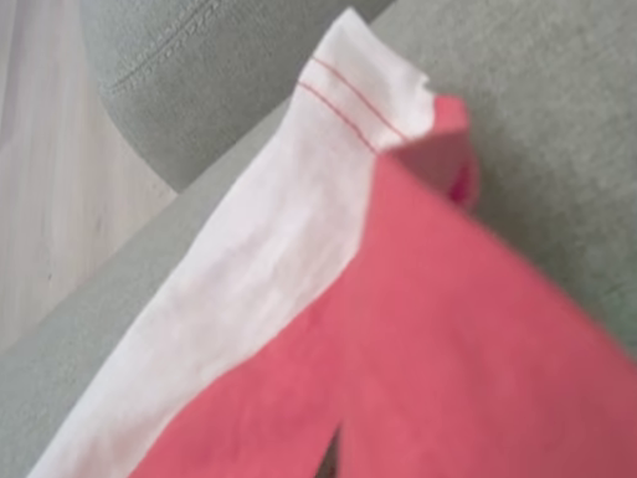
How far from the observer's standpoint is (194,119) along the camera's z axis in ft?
1.235

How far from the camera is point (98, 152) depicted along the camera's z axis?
122.9 centimetres

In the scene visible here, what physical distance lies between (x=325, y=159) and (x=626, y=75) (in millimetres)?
56

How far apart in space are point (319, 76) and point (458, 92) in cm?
2.9

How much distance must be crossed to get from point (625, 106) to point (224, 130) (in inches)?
11.70

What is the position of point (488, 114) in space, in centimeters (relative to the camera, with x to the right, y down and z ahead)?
(3.3, -2.4, 12.1)

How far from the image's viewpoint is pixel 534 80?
0.380ft

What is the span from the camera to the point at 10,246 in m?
1.398

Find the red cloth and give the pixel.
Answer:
(496, 437)

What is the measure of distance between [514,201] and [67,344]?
0.184m

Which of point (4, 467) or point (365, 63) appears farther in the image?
point (4, 467)

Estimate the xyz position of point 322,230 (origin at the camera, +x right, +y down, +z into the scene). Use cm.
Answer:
(0.1, -0.1, 12.1)

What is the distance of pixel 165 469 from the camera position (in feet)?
0.391

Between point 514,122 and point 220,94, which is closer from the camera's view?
point 514,122

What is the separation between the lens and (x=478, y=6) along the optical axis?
139 millimetres

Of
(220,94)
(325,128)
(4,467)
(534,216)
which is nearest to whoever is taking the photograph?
(534,216)

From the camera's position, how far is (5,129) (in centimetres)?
166.3

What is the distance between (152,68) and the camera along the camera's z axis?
0.369 metres
